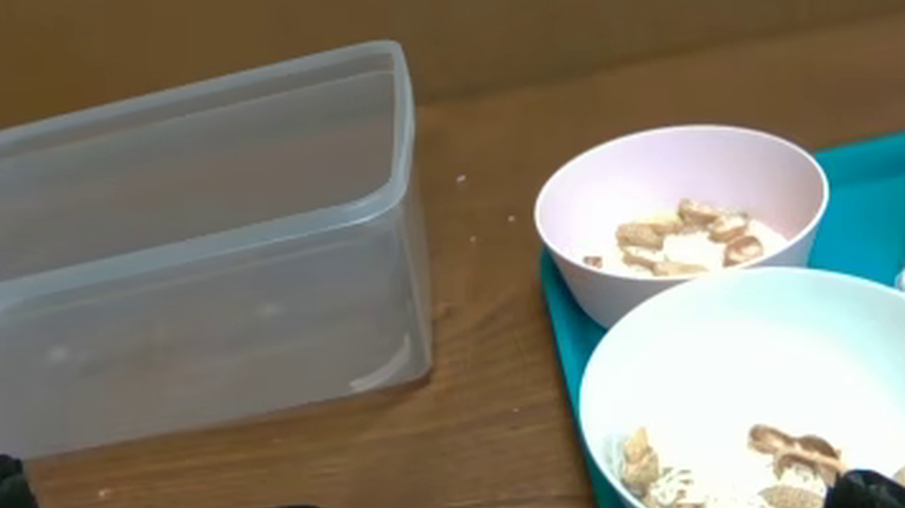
Viewed in portrait after an anticlockwise quarter-turn, does the tub @ (102, 270) lie toward the bottom or top?
Answer: Bottom
Is the tub @ (102, 270) neither left of the centre nor in the exact middle of the photo?
Answer: No
